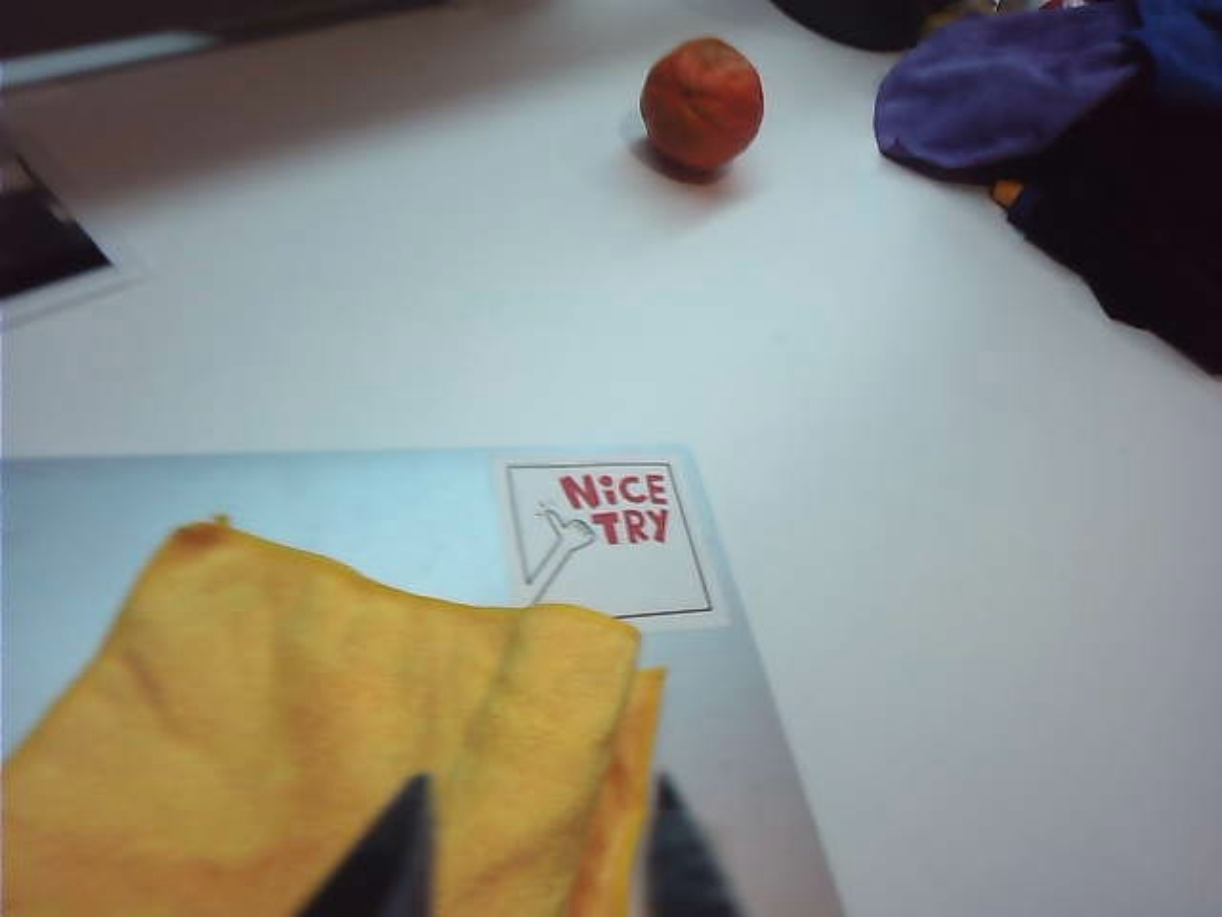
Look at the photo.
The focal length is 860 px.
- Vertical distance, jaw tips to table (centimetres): 22.7
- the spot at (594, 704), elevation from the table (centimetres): 6.8
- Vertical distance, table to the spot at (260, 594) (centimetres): 3.5
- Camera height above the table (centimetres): 32.5
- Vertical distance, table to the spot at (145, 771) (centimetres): 3.0
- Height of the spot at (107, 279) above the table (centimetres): 0.0
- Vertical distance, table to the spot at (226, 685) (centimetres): 3.2
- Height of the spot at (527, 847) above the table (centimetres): 6.6
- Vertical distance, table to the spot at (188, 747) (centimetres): 3.0
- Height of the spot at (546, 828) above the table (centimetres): 6.7
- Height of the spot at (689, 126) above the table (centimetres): 4.1
